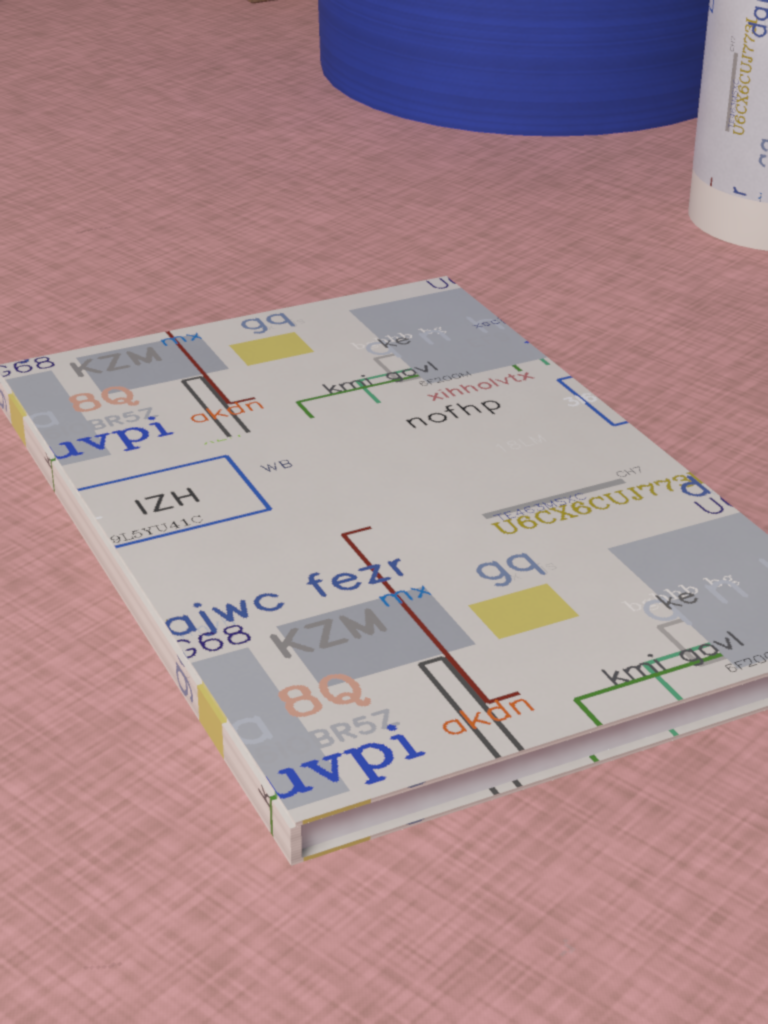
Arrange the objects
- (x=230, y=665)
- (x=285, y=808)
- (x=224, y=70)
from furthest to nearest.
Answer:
1. (x=224, y=70)
2. (x=230, y=665)
3. (x=285, y=808)

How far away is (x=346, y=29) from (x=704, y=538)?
325mm

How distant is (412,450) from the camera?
409 millimetres

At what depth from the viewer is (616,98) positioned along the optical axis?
611 mm

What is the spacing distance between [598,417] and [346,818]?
0.149 meters

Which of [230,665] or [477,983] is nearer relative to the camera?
[477,983]

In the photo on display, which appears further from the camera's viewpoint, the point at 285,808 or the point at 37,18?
the point at 37,18

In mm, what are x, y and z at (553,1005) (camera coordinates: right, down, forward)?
(27, 78, 279)

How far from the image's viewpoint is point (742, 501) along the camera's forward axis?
409mm

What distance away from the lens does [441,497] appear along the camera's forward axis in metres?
0.391

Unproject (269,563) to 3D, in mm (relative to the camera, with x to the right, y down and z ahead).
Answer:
(-24, 11, 368)

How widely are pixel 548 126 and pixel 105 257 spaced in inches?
6.90

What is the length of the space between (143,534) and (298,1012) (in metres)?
0.130

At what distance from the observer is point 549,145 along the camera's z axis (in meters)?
0.607

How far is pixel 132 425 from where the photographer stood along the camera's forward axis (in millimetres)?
418

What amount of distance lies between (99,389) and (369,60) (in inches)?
9.65

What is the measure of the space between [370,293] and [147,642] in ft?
0.509

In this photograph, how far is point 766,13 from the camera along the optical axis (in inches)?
19.61

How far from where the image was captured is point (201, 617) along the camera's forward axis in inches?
13.83

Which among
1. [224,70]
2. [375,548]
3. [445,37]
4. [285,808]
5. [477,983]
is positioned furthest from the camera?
[224,70]

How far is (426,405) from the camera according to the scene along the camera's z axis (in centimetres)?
42.7

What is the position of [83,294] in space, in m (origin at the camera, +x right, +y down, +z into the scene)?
(-0.085, -0.062, 0.502)

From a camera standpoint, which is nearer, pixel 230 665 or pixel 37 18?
pixel 230 665
